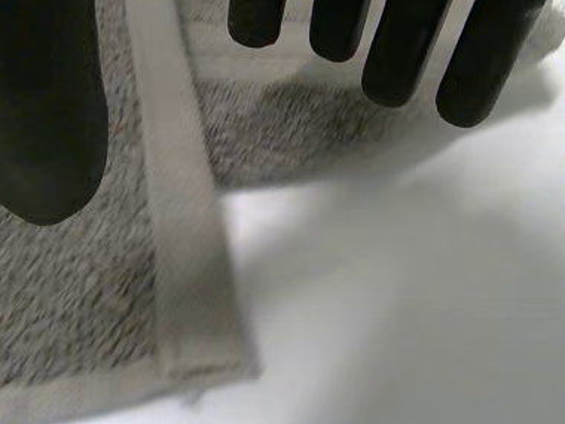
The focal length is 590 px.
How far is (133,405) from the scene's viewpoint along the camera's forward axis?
12.1 centimetres

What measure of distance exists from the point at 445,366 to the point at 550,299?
0.040 meters

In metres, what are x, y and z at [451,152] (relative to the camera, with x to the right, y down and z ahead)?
(0.057, -0.020, 0.197)

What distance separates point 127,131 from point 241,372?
0.076 meters

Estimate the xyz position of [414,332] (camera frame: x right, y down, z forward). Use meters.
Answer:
(0.031, 0.028, 0.141)

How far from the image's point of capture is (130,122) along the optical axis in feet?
0.547

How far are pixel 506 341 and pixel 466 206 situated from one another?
4.9cm

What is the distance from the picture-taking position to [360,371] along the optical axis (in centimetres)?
13.2

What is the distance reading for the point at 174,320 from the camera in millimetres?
132

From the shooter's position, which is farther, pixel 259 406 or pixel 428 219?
pixel 428 219

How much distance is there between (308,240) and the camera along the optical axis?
162 mm

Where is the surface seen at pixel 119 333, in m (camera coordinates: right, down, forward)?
(-0.035, 0.026, 0.128)

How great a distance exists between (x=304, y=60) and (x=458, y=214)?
73 millimetres

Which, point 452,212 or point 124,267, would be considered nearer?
point 124,267

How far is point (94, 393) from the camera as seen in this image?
0.396 feet

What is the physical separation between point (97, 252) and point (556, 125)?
7.08 inches

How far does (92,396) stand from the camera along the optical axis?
12.0 cm

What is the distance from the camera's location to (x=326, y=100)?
0.611ft

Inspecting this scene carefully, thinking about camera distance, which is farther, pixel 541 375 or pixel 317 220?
pixel 317 220

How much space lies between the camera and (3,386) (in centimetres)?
11.8
